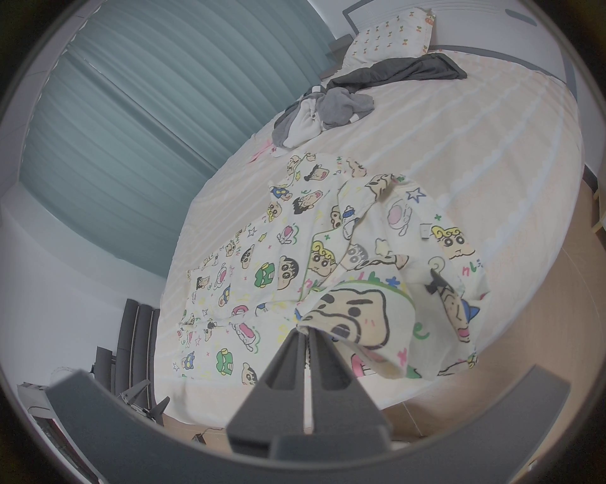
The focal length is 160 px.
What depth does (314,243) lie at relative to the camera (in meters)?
0.219

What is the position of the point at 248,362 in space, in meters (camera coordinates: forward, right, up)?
(0.193, -0.077, -0.170)

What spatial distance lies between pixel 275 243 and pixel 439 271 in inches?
9.81

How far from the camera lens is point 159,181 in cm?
116.6

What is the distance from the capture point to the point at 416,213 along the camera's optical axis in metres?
0.166

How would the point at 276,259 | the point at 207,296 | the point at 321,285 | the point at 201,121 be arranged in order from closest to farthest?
the point at 321,285 < the point at 276,259 < the point at 207,296 < the point at 201,121

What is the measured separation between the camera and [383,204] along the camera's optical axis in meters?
0.198

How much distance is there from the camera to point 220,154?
1255mm

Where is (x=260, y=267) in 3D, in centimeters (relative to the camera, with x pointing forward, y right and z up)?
(29.0, -7.6, -4.7)

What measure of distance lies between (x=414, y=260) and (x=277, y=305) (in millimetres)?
167

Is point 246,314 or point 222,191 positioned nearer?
point 246,314

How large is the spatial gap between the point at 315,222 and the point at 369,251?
0.096 m

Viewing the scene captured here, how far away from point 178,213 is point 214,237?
4.592ft

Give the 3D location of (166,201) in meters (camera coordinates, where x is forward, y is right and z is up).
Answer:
(1.308, -1.353, 0.406)

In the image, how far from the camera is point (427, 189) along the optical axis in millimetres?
176

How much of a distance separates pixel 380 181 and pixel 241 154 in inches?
39.79

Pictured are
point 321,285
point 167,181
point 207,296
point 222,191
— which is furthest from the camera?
point 167,181

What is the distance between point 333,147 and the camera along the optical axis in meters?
0.339

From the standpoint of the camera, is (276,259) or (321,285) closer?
(321,285)

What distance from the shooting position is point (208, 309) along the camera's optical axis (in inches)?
12.92

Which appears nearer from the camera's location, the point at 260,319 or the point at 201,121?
the point at 260,319

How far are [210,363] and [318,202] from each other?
1.127 feet

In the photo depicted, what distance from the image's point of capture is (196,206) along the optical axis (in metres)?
0.982
